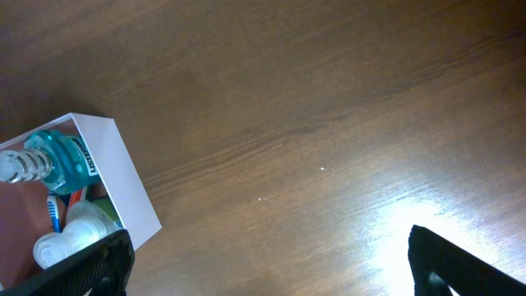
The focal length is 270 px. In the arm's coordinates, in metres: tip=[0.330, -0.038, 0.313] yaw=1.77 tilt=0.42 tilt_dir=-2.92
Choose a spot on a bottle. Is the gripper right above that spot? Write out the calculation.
Bottle: pixel (53, 161)
Where the gripper would land: (263, 168)
Gap right in the picture: about -0.226 m
Gap up in the picture: about 0.017 m
Picture right, in the arm's axes = (cos(yaw), sin(yaw)) = (cos(1.77), sin(1.77)) = (-0.198, 0.980)
Picture up, in the arm's axes = (-sin(yaw), cos(yaw)) = (-0.980, -0.198)
Move = gap right * picture right + gap up * picture up = -0.226 * (-0.198, 0.980) + 0.017 * (-0.980, -0.198) = (0.028, -0.225) m
Target = tip + move = (0.330, -0.038) + (0.028, -0.225) = (0.358, -0.263) m
Distance to move = sqrt(0.028^2 + (-0.225)^2) = 0.227 m
Lined up (within 0.02 m)? 0.227 >= 0.02, so no
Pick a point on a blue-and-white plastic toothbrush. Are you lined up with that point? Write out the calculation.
Blue-and-white plastic toothbrush: pixel (55, 206)
Where the gripper would land: (263, 168)
Gap right in the picture: about -0.268 m
Gap up in the picture: about -0.045 m
Picture right, in the arm's axes = (cos(yaw), sin(yaw)) = (cos(1.77), sin(1.77)) = (-0.198, 0.980)
Picture up, in the arm's axes = (-sin(yaw), cos(yaw)) = (-0.980, -0.198)
Move = gap right * picture right + gap up * picture up = -0.268 * (-0.198, 0.980) + (-0.045) * (-0.980, -0.198) = (0.097, -0.254) m
Target = tip + move = (0.330, -0.038) + (0.097, -0.254) = (0.427, -0.292) m
Distance to move = sqrt(0.097^2 + (-0.254)^2) = 0.272 m
Lined up (within 0.02 m)? 0.272 >= 0.02, so no
